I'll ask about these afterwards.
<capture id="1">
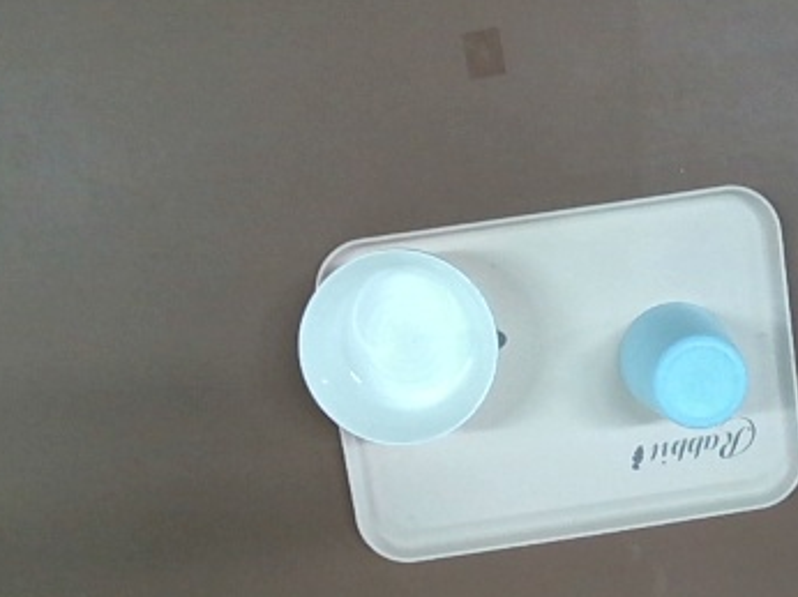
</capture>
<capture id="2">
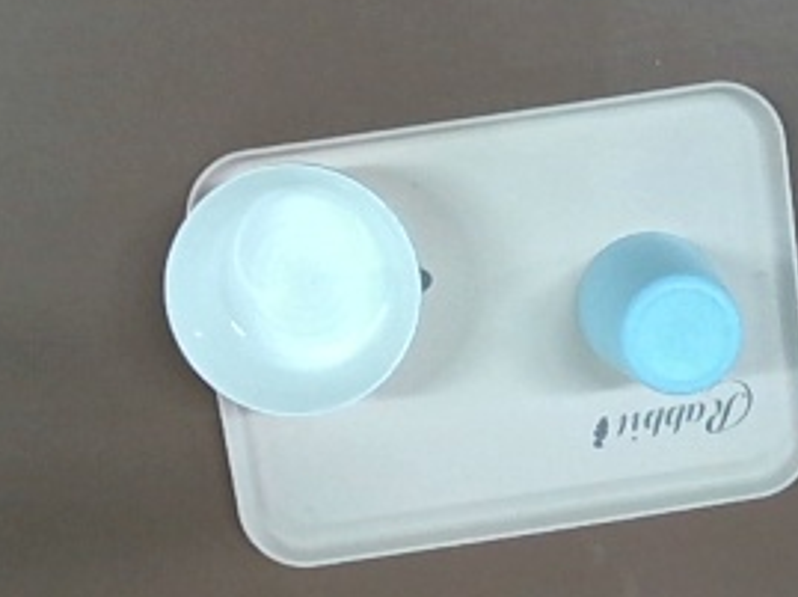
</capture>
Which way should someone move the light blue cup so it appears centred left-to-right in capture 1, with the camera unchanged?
left
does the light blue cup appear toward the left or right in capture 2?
right
